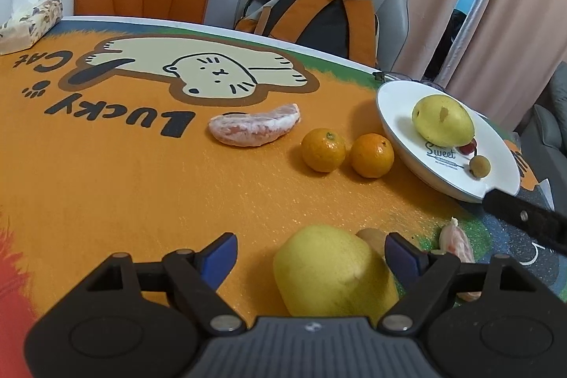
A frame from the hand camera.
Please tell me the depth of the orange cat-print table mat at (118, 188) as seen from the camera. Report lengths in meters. Around 0.190 m.
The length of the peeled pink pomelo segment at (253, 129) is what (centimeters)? About 8.3 cm, I think.
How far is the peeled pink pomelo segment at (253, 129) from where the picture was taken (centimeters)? 24.6 cm from the camera.
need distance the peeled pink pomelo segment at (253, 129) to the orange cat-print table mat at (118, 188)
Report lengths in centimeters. Looks like 12.5 cm.
